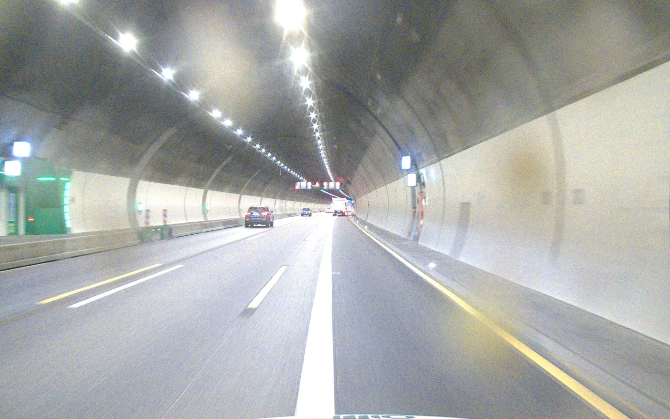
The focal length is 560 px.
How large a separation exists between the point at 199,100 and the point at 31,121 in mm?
12070

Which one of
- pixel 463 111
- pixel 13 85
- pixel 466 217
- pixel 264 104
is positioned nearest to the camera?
pixel 463 111

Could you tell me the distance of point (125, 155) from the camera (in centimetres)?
3288

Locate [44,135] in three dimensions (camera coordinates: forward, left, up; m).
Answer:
(23.77, 12.47, 2.83)

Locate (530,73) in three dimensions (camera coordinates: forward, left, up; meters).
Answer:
(9.78, -3.31, 2.19)

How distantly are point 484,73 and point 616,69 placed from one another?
4.68m

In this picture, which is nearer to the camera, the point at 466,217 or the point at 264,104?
the point at 466,217

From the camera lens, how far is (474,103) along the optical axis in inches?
534

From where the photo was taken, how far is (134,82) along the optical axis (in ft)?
86.3

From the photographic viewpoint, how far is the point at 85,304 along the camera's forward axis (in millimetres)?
7860

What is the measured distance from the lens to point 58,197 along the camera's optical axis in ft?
88.5

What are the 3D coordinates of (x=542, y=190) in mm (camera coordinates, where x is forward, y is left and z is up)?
(10533, -3779, 277)

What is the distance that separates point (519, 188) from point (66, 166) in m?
22.5

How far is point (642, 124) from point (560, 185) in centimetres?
274

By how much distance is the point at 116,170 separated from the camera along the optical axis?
32664mm

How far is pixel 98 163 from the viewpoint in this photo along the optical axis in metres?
30.0

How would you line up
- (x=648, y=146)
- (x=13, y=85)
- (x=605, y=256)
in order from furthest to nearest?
(x=13, y=85)
(x=605, y=256)
(x=648, y=146)

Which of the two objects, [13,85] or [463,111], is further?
[13,85]

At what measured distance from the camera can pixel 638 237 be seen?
7.20 m

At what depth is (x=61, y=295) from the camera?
8.61 m

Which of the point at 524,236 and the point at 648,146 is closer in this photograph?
the point at 648,146

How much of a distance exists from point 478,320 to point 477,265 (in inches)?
244

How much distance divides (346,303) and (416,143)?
1440 cm
